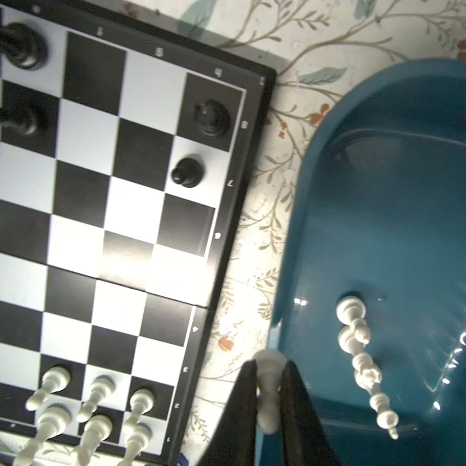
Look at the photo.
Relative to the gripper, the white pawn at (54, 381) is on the left.
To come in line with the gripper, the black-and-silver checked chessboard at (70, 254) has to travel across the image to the right.
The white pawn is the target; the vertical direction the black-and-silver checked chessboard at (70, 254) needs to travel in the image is down.
